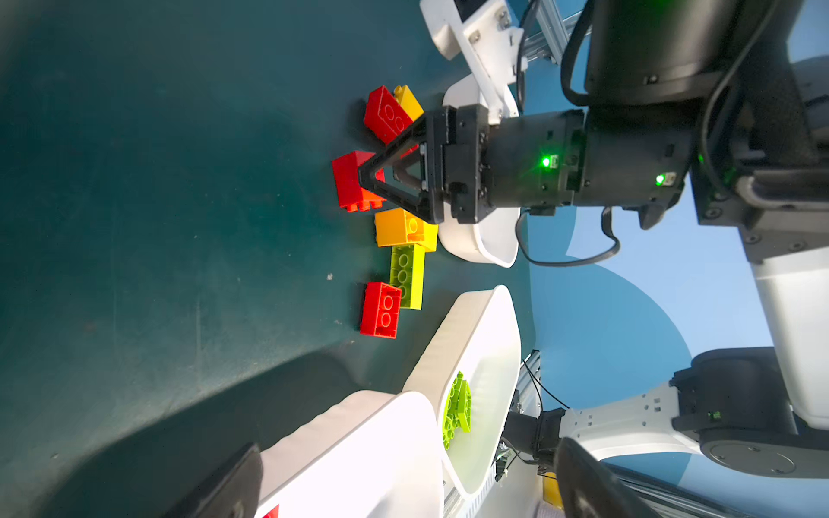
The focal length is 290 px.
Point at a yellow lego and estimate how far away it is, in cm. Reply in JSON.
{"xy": [401, 229], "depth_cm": 27.7}
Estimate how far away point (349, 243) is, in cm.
27.0
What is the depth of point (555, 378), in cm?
78.8
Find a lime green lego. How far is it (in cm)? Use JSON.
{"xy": [407, 254], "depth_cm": 30.5}
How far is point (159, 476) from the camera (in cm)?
16.3
